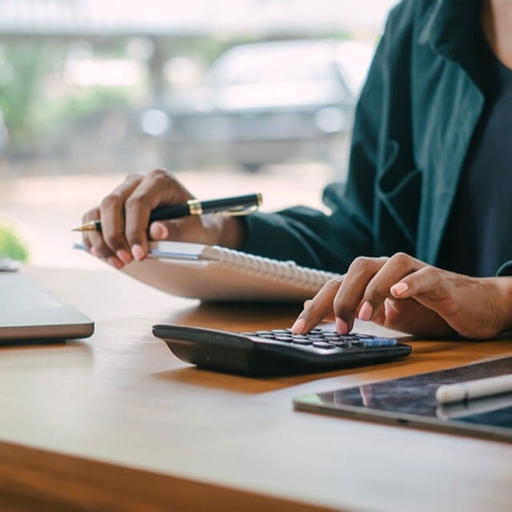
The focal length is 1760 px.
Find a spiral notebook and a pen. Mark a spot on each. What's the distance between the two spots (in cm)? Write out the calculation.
Spiral notebook: at (225, 275), depth ~ 122.2 cm
Pen: at (195, 209), depth ~ 131.1 cm
Difference across the image ~ 5.4 cm
Depth difference = 131.1 - 122.2 = 8.9 cm
Total distance = sqrt(difference across the image**2 + depth difference**2) = sqrt(5.4**2 + 8.9**2) = 10.4 cm
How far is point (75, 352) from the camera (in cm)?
108.9
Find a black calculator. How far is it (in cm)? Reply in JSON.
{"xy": [278, 349], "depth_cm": 99.3}
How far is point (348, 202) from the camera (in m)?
1.52
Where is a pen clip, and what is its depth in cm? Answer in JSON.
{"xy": [238, 211], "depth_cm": 135.6}
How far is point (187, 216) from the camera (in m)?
1.34
